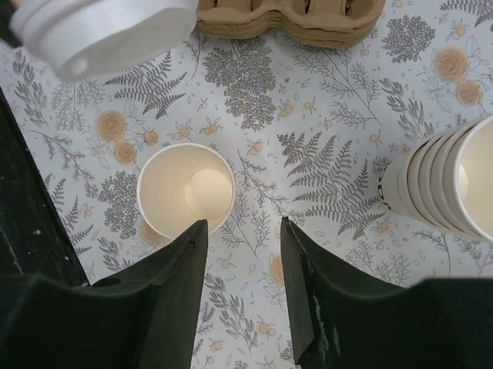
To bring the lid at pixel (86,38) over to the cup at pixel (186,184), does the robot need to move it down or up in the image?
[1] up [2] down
2
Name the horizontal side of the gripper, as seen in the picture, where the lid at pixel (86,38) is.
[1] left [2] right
1
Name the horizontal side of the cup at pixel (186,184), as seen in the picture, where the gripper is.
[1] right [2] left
1
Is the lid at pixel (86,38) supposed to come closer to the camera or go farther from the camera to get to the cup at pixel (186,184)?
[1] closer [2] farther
2
